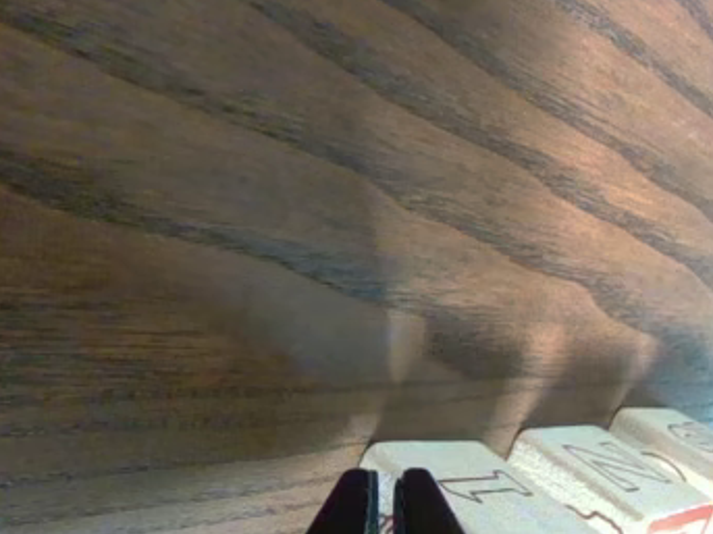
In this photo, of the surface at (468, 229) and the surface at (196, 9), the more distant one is the surface at (468, 229).
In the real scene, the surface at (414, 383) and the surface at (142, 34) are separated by 2.7 in, point to point.
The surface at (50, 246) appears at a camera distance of 2.8 in.
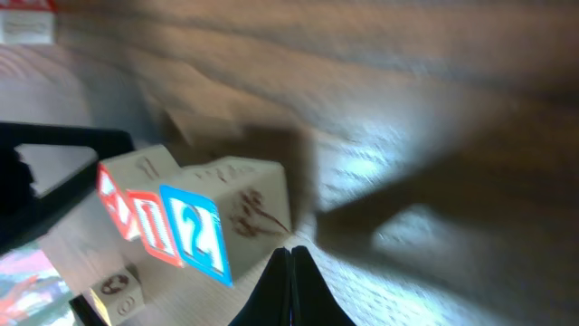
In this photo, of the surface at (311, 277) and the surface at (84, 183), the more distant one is the surface at (84, 183).
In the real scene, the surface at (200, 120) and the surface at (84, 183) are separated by 2.8 in, point to point.
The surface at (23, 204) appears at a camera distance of 5.7 in.
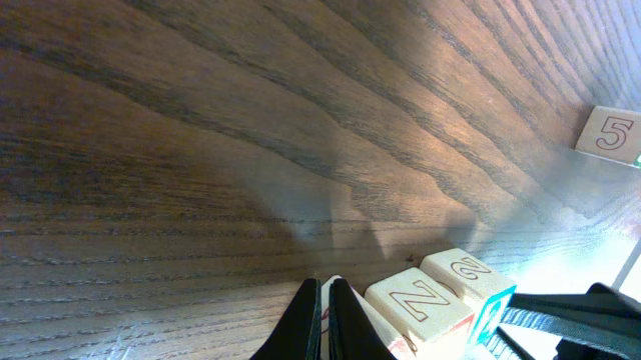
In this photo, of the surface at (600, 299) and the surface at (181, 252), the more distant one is the surface at (600, 299).
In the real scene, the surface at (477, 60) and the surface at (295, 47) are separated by 2.9 in, point to point.
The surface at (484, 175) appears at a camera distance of 6.0 in.
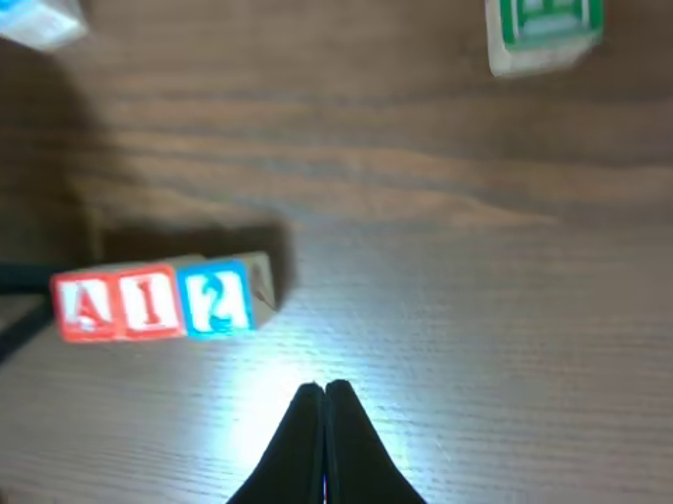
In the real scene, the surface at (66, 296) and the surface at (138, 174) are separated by 2.5 in, point to point.
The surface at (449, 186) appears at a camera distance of 7.4 in.
